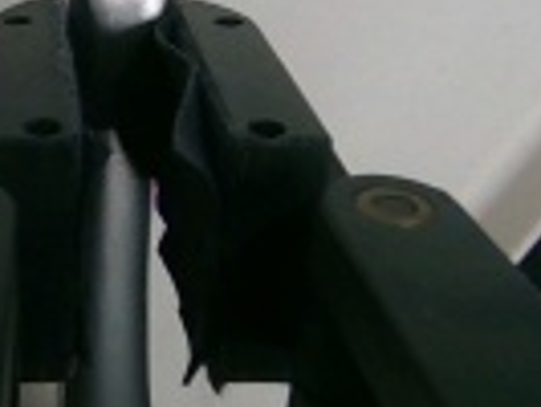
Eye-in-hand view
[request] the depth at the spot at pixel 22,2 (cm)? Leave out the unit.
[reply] 11.7
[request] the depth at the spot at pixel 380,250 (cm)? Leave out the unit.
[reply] 7.6
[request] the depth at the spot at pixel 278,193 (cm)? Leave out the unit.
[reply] 8.3
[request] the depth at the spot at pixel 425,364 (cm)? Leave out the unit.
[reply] 6.4
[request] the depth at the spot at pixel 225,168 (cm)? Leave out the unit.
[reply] 8.4
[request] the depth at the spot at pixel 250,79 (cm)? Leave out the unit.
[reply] 9.3
